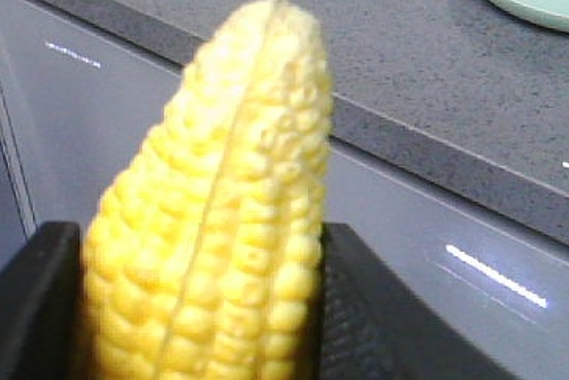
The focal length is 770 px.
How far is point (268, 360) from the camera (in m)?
0.099
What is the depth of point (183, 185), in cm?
9.9
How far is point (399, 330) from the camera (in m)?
0.085
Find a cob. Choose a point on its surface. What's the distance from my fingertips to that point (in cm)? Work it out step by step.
Where the fingertips would meet: pixel (201, 271), depth ~ 12.0 cm
Cob: pixel (196, 344), depth ~ 9.6 cm
Ahead = object depth - fingertip depth = 9.6 - 12.0 = -2.4 cm
Right of the fingertips ~ -0.1 cm
Down from the fingertips ~ 0.3 cm
Distance = sqrt(ahead**2 + right**2 + down**2) = sqrt((-2.4)**2 + (-0.1)**2 + 0.3**2) = 2.4 cm
